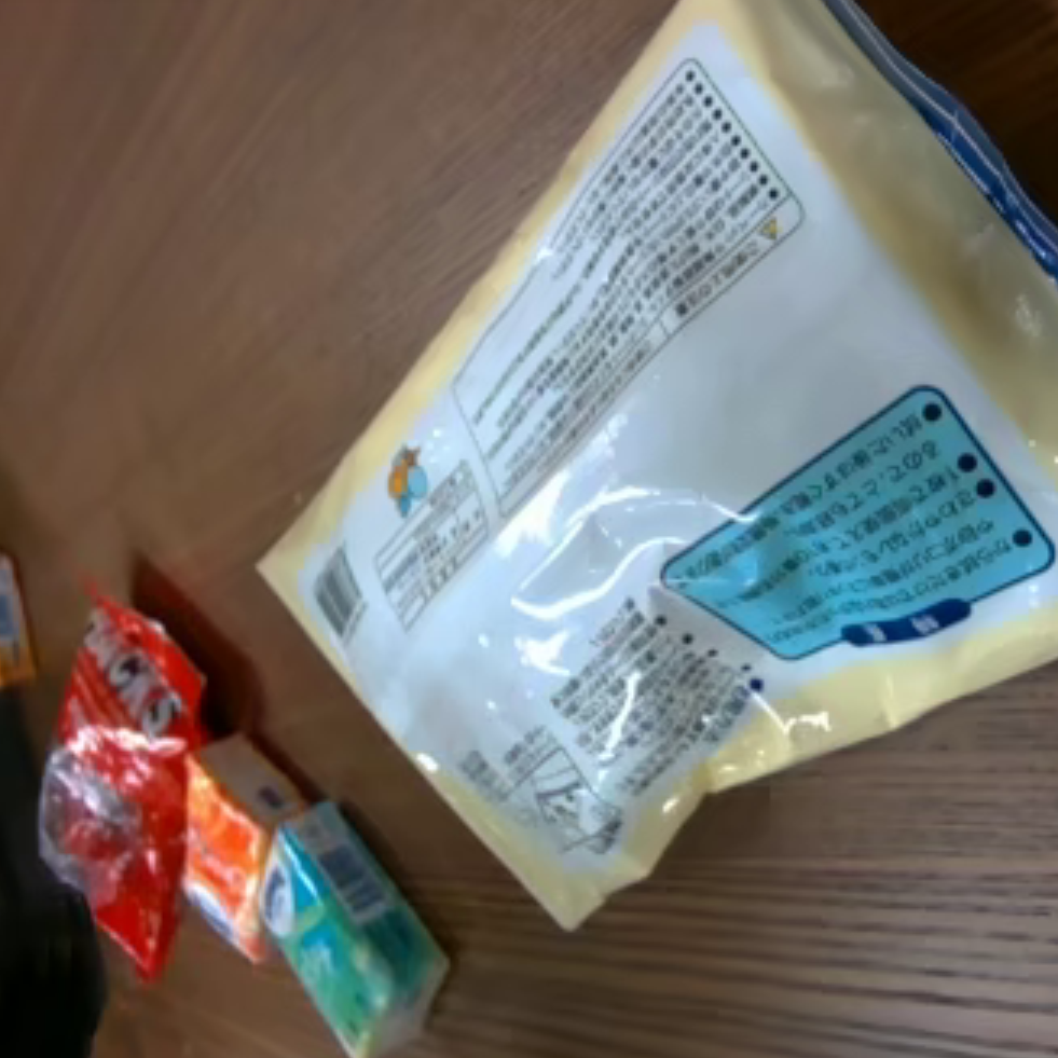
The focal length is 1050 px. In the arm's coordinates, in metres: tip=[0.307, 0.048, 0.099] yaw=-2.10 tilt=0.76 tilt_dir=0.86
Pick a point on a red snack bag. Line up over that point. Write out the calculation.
Red snack bag: pixel (114, 810)
Spot straight below the gripper: (1030, 645)
Gap right in the image ≈ -0.355 m
Gap up in the image ≈ -0.170 m
Image right, in the arm's axes = (cos(yaw), sin(yaw)) = (cos(-2.10), sin(-2.10)) = (-0.505, -0.863)
Image up, in the arm's axes = (-sin(yaw), cos(yaw)) = (0.863, -0.505)
Move = gap right · image right + gap up · image up = -0.355 · (-0.505, -0.863) + (-0.170) · (0.863, -0.505) = (0.033, 0.392) m
Goal = tip + move = (0.307, 0.048) + (0.033, 0.392) = (0.340, 0.440) m
Length of the move = √(0.033² + 0.392²) = 0.393 m
Already lined up (within 0.02 m)? 0.393 ≥ 0.02, so no
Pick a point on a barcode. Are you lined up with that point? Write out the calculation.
Barcode: pixel (338, 593)
Spot straight below the gripper: (1030, 645)
Gap right in the image ≈ -0.163 m
Gap up in the image ≈ -0.027 m (as if seen from straight overhead; perspective puts the point's pixel above the landing spot)
Image right, in the arm's axes = (cos(yaw), sin(yaw)) = (cos(-2.10), sin(-2.10)) = (-0.505, -0.863)
Image up, in the arm's axes = (-sin(yaw), cos(yaw)) = (0.863, -0.505)
Move = gap right · image right + gap up · image up = -0.163 · (-0.505, -0.863) + (-0.027) · (0.863, -0.505) = (0.059, 0.154) m
Goal = tip + move = (0.307, 0.048) + (0.059, 0.154) = (0.366, 0.202) m
Length of the move = √(0.059² + 0.154²) = 0.165 m
Lined up (within 0.02 m)? 0.165 ≥ 0.02, so no
